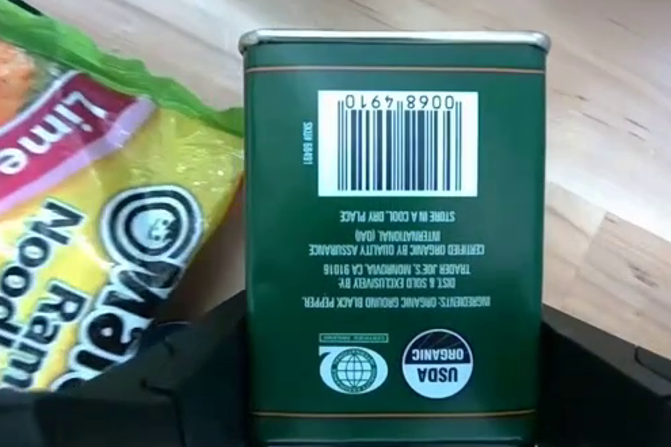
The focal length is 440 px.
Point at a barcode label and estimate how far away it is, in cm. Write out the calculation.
Pixel: (396, 136)
Edge pixels: (317, 143), (477, 143)
Apparent size = 477 - 317 = 160 px
True size ≈ 2.9 cm
Distance from the camera = focal length * true size / apparent size = 440 * 2.9 / 160 = 8.0 cm
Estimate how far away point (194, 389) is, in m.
0.064
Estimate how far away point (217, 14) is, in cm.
13.4
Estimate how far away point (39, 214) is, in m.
0.098
